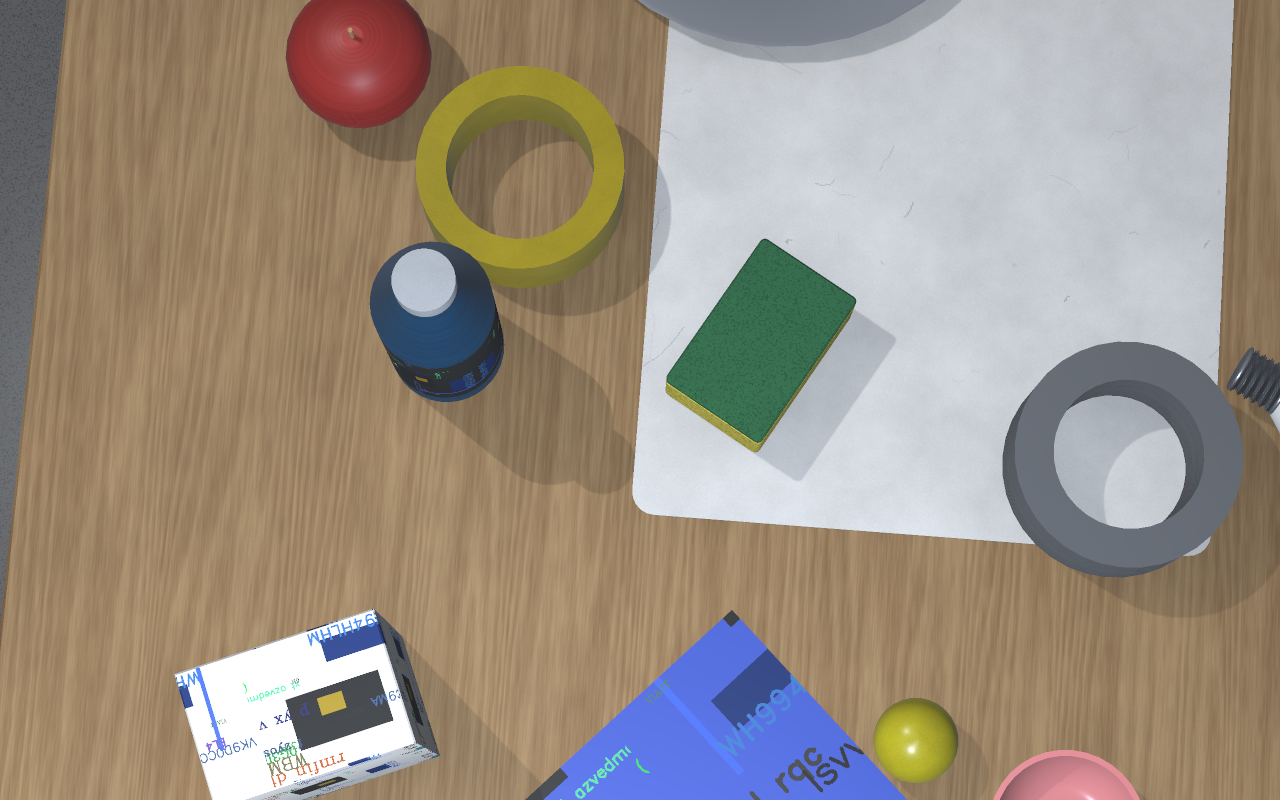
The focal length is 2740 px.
Question: Is the sponge at (759, 345) nearer than 3 metres to the camera or not? (yes/no)
Answer: yes

Question: How far is the box at (308, 712) from where the picture was taken?
Answer: 1.25 metres

Question: In three-dimensional space, how far apart are the bottle at (438, 321) and the sponge at (759, 345)?
Answer: 0.19 metres

Question: depth from camera for the bottle at (438, 321)
Answer: 1.30 metres

